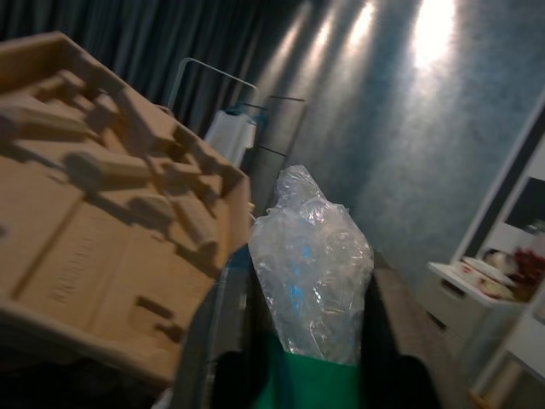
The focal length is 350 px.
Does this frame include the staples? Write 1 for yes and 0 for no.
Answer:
0
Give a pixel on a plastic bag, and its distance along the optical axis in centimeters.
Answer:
(310, 264), 8 cm
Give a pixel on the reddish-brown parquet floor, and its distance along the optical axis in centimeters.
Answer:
The camera can't see the reddish-brown parquet floor from here.
